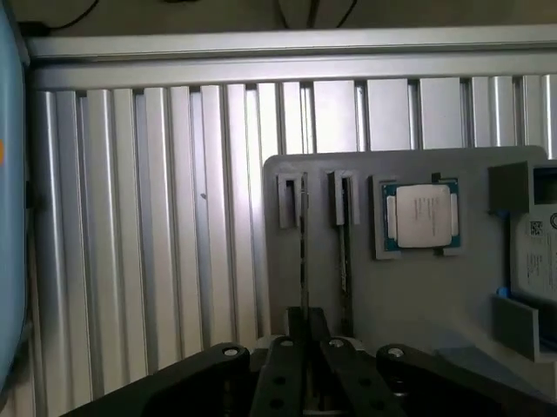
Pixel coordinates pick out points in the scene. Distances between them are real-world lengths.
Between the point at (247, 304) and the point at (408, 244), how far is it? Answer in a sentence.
In the real scene, the point at (408, 244) and the point at (247, 304) are separated by 0.120 m, point to point.
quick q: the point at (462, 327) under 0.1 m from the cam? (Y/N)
N
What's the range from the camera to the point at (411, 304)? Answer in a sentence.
The camera is separated from the point at (411, 304) by 0.243 m.
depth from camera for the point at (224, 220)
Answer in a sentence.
In camera coordinates, the point at (224, 220) has a depth of 0.247 m.
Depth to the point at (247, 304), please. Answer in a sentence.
Along the camera's viewing axis, the point at (247, 304) is 0.248 m out.
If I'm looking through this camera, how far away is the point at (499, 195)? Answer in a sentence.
From the lens, the point at (499, 195) is about 0.232 m away.
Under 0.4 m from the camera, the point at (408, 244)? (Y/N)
Y
